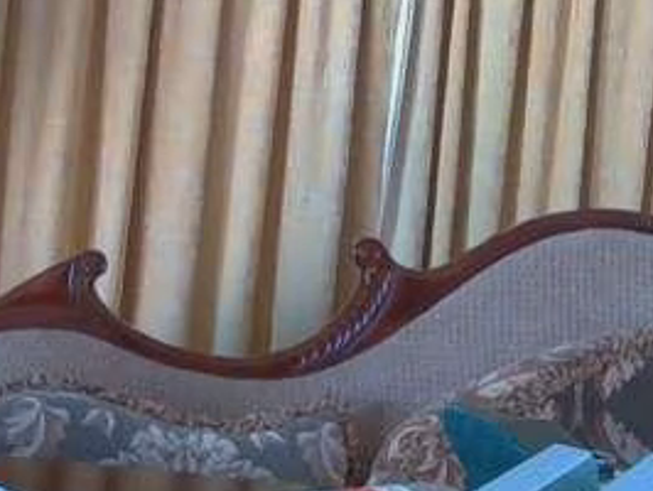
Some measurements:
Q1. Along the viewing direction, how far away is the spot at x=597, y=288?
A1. The camera is 2.00 m from the spot at x=597, y=288.

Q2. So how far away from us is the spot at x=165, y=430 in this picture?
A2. 1.67 m, roughly.

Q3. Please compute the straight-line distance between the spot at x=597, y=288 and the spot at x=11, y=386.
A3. Straight line: 1.14 m.

